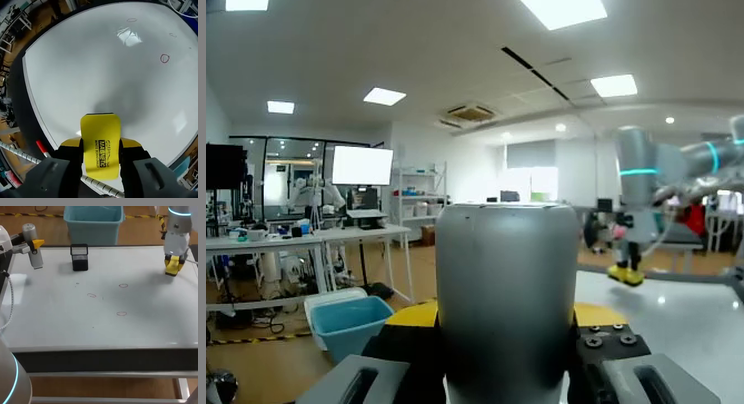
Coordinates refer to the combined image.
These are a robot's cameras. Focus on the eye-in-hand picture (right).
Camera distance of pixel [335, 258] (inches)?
108.2 inches
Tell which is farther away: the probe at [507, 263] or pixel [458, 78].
pixel [458, 78]
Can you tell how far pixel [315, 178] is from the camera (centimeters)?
229.1 centimeters
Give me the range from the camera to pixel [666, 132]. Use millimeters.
3594 millimeters
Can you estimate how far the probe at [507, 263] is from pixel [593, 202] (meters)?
5.407 meters
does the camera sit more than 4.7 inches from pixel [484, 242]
no
